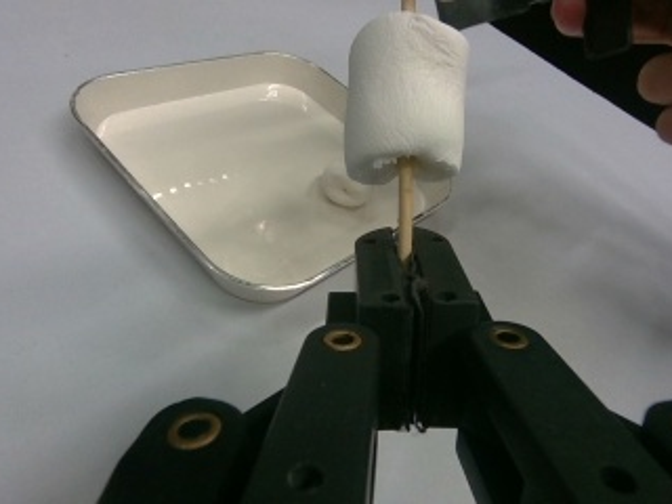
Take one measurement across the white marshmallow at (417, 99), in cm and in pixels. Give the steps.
Physical span ≈ 3.2 cm
Opposite edges: (348, 96), (466, 102)
Apparent span = √((466 − 348)² + (102 − 96)²) = 118 px
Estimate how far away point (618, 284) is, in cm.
26.6
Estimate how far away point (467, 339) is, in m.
0.075
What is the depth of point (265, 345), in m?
0.173
